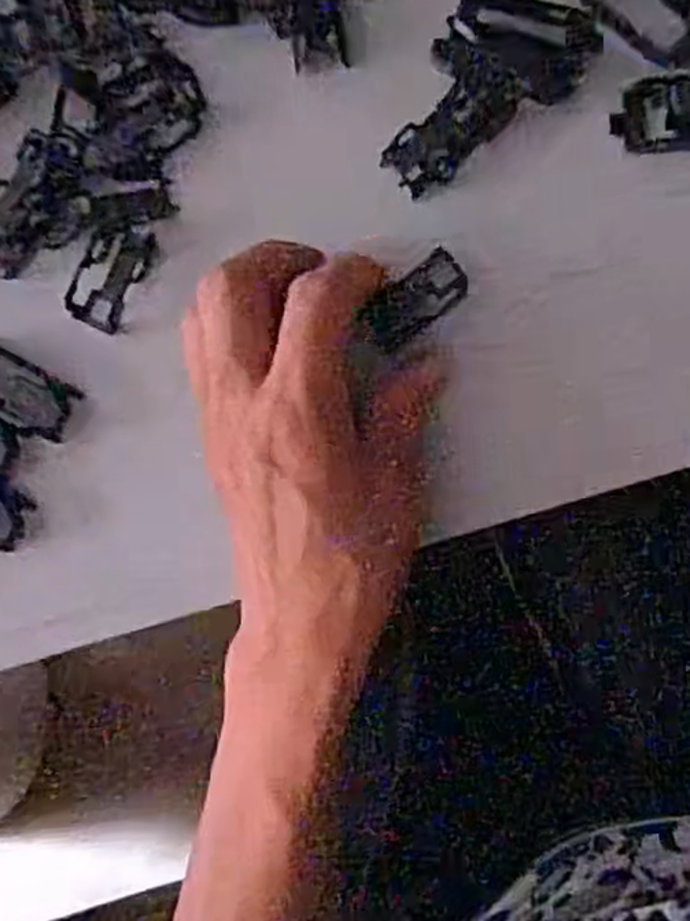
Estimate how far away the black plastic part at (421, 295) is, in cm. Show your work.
Edges: (365, 341), (458, 261)
Physical span ≈ 4.4 cm
Apparent span = √((458 − 365)² + (341 − 261)²) = 123 px
Focal length ≈ 910 px
Depth = focal length × physical span / apparent span = 910 × 4.4 / 123 = 32.6 cm
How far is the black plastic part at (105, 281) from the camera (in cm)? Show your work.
Edges: (140, 227), (90, 327)
Physical span ≈ 4.2 cm
Apparent span = √((140 − 90)² + (327 − 227)²) = 112 px
Depth = focal length × physical span / apparent span = 910 × 4.2 / 112 = 34.1 cm
